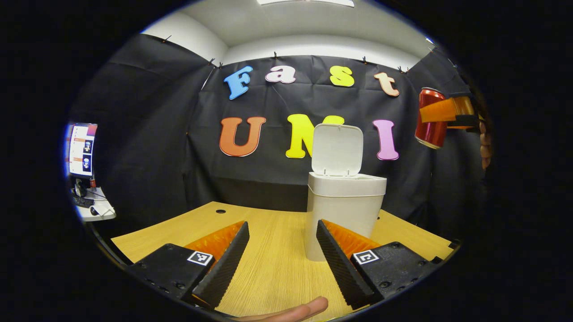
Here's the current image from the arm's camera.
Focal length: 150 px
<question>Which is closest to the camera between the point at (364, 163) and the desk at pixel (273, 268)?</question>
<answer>The desk at pixel (273, 268).</answer>
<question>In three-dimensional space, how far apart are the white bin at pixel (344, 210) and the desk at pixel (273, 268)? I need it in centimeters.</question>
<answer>23.8 cm.</answer>
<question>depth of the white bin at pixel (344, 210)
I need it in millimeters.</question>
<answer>265 mm.</answer>
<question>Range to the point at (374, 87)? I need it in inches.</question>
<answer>28.0 in.</answer>
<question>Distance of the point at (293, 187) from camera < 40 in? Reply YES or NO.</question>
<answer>YES.</answer>
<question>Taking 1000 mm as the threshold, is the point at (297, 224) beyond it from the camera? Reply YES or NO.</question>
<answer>NO.</answer>
